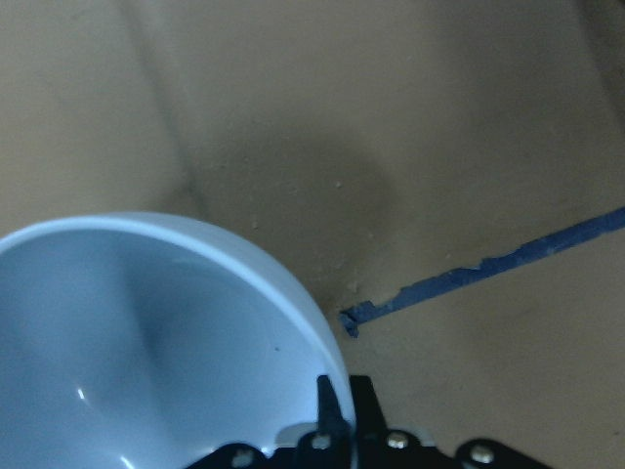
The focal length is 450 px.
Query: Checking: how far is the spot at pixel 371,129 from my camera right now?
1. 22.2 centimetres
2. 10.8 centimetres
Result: 1
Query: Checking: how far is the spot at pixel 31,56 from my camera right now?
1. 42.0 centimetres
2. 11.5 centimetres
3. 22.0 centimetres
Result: 3
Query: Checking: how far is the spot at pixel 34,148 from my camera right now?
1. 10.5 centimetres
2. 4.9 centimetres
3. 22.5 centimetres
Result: 3
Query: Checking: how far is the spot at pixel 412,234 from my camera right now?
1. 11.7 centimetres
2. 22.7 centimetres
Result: 2
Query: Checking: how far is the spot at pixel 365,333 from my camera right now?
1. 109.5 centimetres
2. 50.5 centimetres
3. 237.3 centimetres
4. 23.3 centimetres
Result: 4
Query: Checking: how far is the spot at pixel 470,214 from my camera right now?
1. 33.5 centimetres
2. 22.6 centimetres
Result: 2
